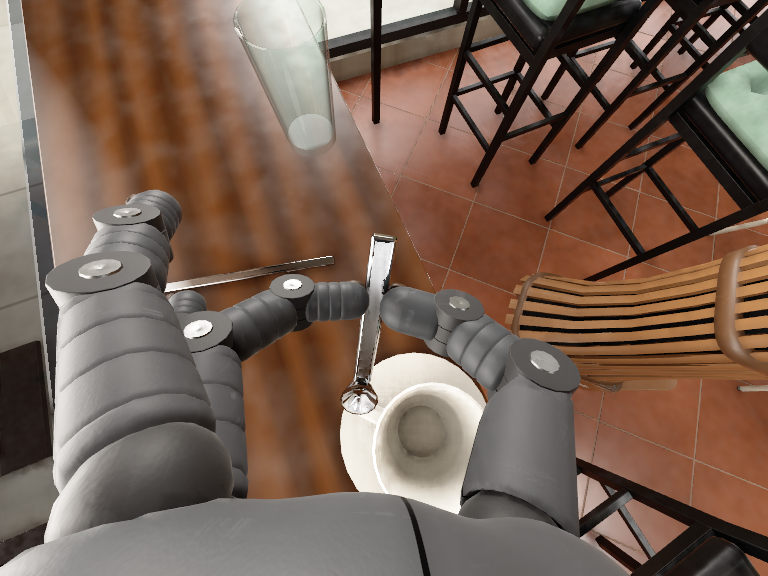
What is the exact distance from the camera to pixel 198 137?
1.154 feet

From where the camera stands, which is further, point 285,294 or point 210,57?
point 210,57

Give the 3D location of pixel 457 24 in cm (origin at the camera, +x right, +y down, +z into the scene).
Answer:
(42.2, -151.2, 168.4)

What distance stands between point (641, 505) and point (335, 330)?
5.220 feet

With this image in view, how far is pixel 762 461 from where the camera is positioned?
1211mm

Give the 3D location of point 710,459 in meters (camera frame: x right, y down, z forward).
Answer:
(1.344, 0.706, 1.208)

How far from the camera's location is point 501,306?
135.9cm

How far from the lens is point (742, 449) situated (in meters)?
1.221

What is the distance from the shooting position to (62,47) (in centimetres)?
38.4

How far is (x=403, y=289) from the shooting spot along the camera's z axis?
11.5cm

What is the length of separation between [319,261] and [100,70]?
15.45 inches

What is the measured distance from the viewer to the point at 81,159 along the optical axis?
1.112 feet

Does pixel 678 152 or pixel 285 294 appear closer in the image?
pixel 285 294

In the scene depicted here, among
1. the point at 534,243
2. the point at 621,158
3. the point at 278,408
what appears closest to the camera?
the point at 278,408

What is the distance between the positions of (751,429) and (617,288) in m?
1.101

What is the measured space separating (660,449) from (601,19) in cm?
159.7

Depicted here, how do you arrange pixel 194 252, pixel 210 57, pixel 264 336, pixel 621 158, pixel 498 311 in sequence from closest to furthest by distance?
1. pixel 264 336
2. pixel 194 252
3. pixel 210 57
4. pixel 621 158
5. pixel 498 311

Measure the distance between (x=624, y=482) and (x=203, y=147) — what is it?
1203 mm

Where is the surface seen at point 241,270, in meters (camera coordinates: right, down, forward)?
(-0.150, -0.018, 0.308)

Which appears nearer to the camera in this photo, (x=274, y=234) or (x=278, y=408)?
(x=278, y=408)

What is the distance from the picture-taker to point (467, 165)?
156.6 centimetres

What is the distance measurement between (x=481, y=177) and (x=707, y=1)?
0.863 metres

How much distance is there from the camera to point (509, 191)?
5.017ft
